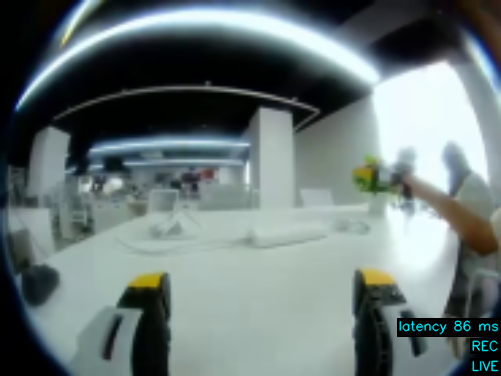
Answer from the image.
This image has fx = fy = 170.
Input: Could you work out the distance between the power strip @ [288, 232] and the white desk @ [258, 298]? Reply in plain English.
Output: The distance from the power strip @ [288, 232] to the white desk @ [258, 298] is 20.8 centimeters.
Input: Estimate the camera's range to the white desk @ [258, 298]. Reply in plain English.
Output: The white desk @ [258, 298] is at a depth of 17.2 centimeters.
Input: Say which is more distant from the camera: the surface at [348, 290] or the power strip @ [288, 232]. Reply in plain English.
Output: Of the pair the surface at [348, 290] and the power strip @ [288, 232], the one farther out is the power strip @ [288, 232].
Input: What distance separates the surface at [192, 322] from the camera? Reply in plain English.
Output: The surface at [192, 322] lies at roughly 11.8 centimeters from the camera.
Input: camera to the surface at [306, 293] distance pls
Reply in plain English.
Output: The image puts the surface at [306, 293] at a depth of 17.6 centimeters.
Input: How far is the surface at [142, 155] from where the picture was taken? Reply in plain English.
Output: The surface at [142, 155] sits 413.2 centimeters from the camera.
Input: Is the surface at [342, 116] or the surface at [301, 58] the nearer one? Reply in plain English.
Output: Measured from the camera, the closer of the surface at [342, 116] and the surface at [301, 58] is the surface at [301, 58].
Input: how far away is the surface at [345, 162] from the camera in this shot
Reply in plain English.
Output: The surface at [345, 162] appears at a camera distance of 257.9 centimeters.
